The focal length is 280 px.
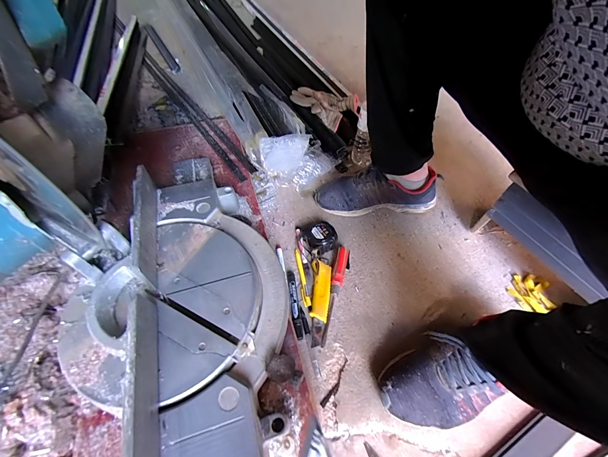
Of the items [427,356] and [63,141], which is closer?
[63,141]

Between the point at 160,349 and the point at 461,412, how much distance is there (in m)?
0.43

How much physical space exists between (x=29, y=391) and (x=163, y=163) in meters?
0.49

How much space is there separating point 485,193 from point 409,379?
1.756 feet

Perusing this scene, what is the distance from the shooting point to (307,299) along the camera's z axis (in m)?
0.53

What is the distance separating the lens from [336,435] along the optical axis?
0.41m

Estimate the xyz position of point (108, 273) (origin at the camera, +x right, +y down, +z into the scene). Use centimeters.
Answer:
(-28.8, 6.6, 41.1)

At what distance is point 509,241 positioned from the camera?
63.1 cm

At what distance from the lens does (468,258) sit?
60.5cm

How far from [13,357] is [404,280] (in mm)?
680

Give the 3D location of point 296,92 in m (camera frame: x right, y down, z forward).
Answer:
(-0.023, -0.417, 0.856)

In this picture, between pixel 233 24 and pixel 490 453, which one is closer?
pixel 490 453

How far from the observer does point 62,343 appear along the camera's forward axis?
0.38 m

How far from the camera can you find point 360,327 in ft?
1.68

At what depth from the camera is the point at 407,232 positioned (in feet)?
2.11

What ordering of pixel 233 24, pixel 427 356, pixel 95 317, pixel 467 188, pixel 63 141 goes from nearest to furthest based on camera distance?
1. pixel 63 141
2. pixel 95 317
3. pixel 427 356
4. pixel 467 188
5. pixel 233 24

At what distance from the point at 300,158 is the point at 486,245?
0.47 metres

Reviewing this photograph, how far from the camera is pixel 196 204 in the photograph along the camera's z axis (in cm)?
52.8

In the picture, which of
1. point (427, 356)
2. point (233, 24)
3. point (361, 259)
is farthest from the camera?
point (233, 24)

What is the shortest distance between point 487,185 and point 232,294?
27.63 inches

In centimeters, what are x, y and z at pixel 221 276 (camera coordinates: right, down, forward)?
(-13.1, 7.6, 44.5)

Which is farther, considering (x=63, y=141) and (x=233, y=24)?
(x=233, y=24)

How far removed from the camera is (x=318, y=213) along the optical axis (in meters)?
0.67
